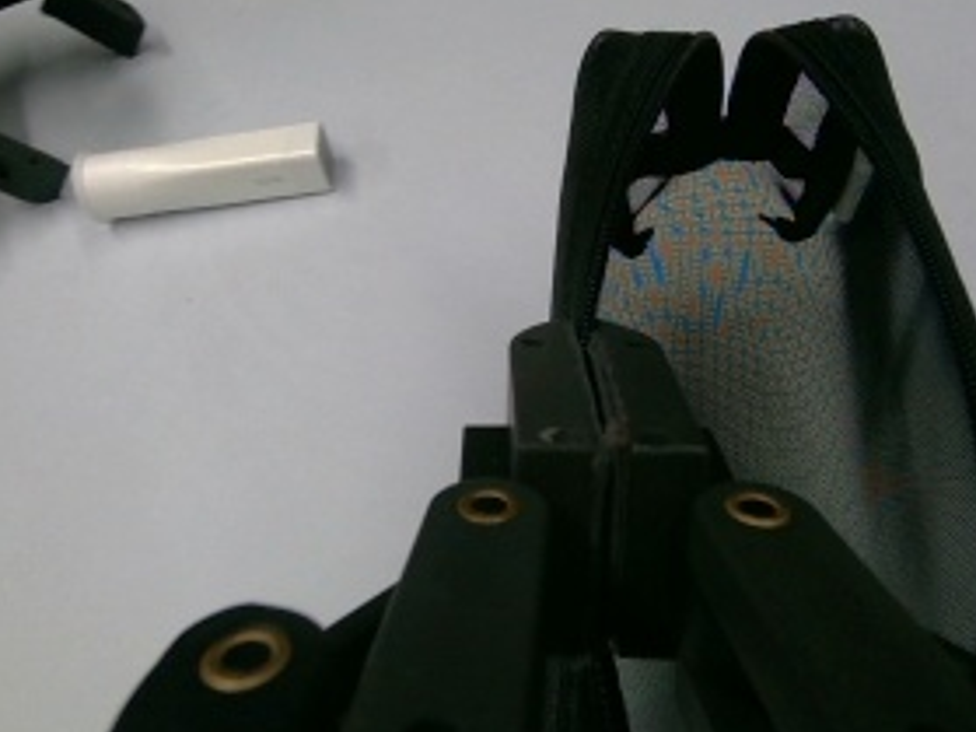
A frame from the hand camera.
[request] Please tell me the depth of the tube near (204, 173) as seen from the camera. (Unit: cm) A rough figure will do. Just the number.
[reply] 27
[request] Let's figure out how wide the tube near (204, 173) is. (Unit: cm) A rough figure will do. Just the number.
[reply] 2
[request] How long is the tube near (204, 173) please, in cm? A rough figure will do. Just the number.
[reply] 9
